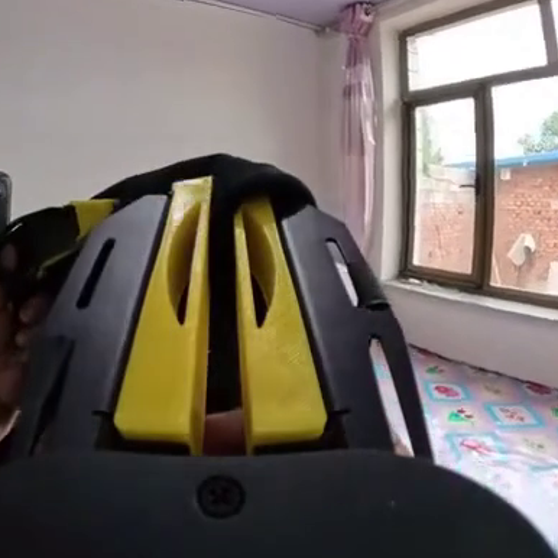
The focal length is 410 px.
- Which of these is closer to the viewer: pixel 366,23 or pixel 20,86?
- Pixel 20,86
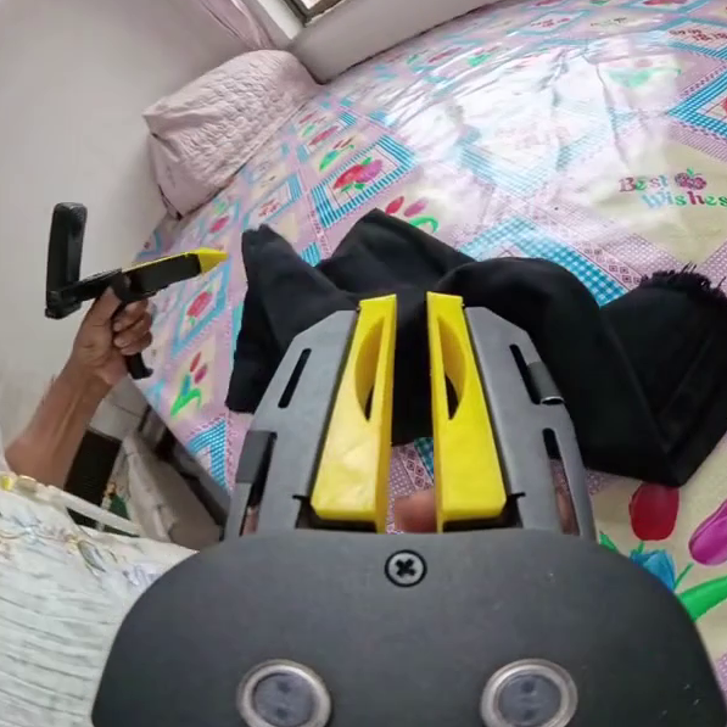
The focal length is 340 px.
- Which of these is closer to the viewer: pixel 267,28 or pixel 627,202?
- Pixel 627,202
